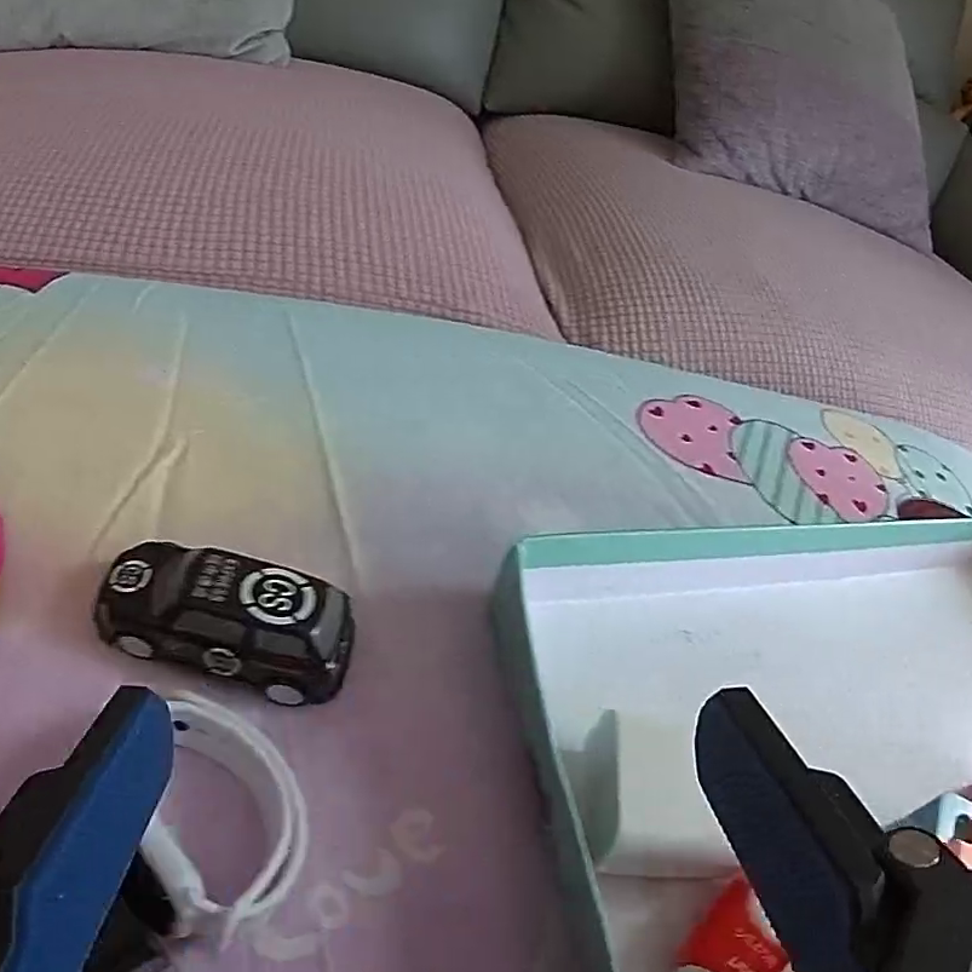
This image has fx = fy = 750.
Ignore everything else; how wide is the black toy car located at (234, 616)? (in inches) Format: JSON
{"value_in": 1.3}
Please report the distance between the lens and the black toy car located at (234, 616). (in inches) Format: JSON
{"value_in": 7.1}
